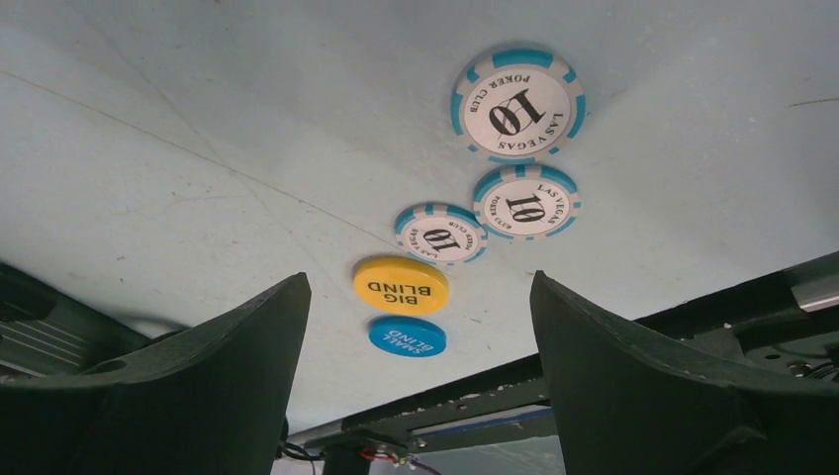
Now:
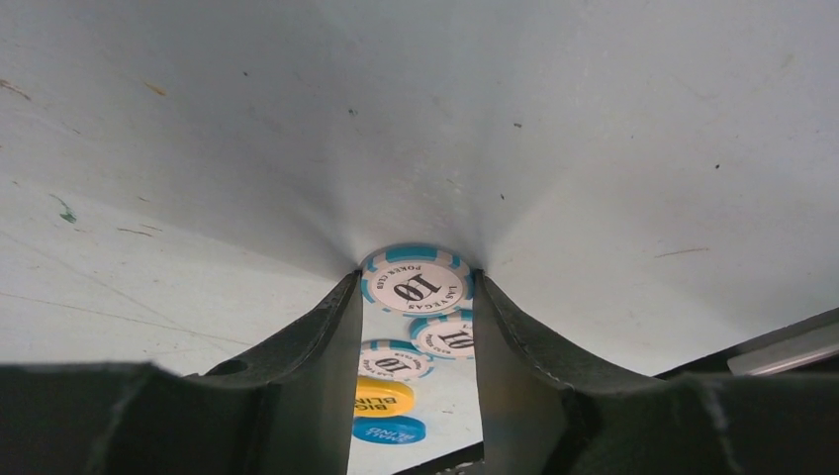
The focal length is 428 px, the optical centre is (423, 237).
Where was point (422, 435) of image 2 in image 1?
[441, 348]
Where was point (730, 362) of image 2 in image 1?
[795, 289]
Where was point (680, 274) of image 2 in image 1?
[805, 138]
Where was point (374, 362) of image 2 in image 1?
[423, 234]
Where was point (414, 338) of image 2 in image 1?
[477, 201]
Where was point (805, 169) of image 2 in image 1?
out of view
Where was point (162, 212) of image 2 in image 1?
out of view
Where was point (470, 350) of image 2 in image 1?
[533, 227]
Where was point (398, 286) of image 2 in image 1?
[495, 109]
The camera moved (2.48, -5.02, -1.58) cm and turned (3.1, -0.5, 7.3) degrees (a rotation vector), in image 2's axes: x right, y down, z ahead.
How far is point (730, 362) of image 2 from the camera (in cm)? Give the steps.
Same point in image 1: (795, 289)
Lens distortion: small
With the camera's turn undone = (795, 289) rotated by (-3.1, 0.5, -7.3) degrees = (809, 264)
Disparity in y = 264 - 362 = -98 px
Pixels from centre = 264 - 237 = 27 px
Depth = (focal length × move down - pixels from centre × move ahead) / disparity = (428 × (-5.02) - 27 × (-1.58)) / (-98) = (-2148.56 - (-42.66)) / (-98) = -2105.9 / (-98) = 21.5 cm
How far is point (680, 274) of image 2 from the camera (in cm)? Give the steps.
Same point in image 1: (805, 138)
Lens distortion: small
With the camera's turn undone = (805, 138) rotated by (-3.1, 0.5, -7.3) degrees = (792, 114)
Disparity in y = 114 - 274 = -160 px
Pixels from centre = 114 - 237 = -123 px
Depth = (focal length × move down - pixels from centre × move ahead) / disparity = (428 × (-5.02) - (-123) × (-1.58)) / (-160) = (-2148.56 - 194.34) / (-160) = -2342.9 / (-160) = 14.6 cm
